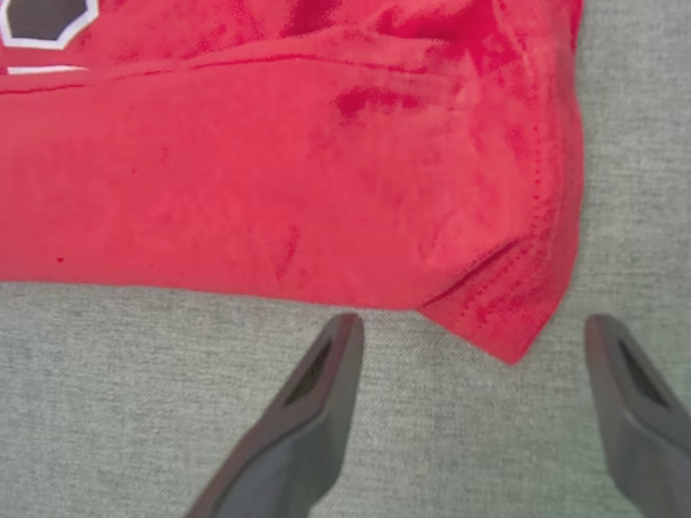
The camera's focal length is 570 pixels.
which of pixel column 556, row 130 and pixel column 88, row 517 does the camera see from farther away
Answer in a sentence.

Of the two, pixel column 556, row 130 and pixel column 88, row 517, the farther is pixel column 88, row 517.

Identify the one closer to the camera: pixel column 117, row 143 or pixel column 109, row 22. Answer in a sentence.

Weighing pixel column 117, row 143 against pixel column 109, row 22 for camera distance, the nearer is pixel column 117, row 143.

Is pixel column 493, row 408 less than 10 cm out from the lens? (Y/N)

N

Depth of pixel column 142, row 170 from the viewer? Answer in a sentence.

The estimated depth of pixel column 142, row 170 from the camera is 15.3 cm.

Quick one: depth of pixel column 645, row 158? Answer in a sentence.

From the lens, pixel column 645, row 158 is about 13.4 cm away.

Determine the distance from pixel column 88, row 517 to pixel column 556, row 130. Answer in a sentence.

Pixel column 88, row 517 and pixel column 556, row 130 are 16.7 cm apart.

